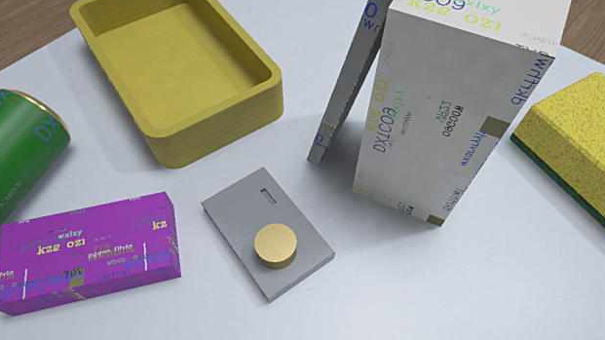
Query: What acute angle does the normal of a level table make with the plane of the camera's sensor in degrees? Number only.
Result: 55
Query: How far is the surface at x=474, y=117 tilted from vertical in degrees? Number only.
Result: 0
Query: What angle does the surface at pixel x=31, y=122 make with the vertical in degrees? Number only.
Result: 40
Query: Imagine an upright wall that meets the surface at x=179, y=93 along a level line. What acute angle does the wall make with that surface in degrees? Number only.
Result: 90
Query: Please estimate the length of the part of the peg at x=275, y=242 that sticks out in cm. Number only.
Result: 1.3
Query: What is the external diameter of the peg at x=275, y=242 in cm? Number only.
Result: 2.6
